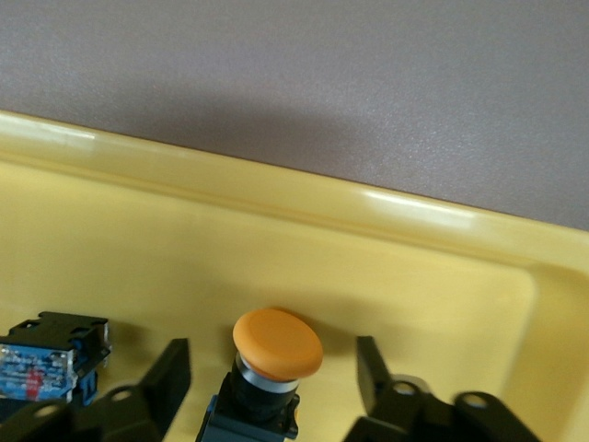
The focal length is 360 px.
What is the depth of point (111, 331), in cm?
17.1
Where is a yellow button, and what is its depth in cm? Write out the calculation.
Location: (279, 345)
Edge pixels: (235, 324), (318, 366)
Size in the image = sqrt((318 - 235)^2 + (366 - 324)^2) = 93 px
Actual size ≈ 3.8 cm
Distance from the camera = focal length * actual size / size in the image = 360 * 3.8 / 93 = 14.7 cm
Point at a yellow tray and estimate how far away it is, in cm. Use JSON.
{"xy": [158, 238], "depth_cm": 16.1}
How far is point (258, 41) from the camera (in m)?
0.143
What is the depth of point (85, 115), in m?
0.151
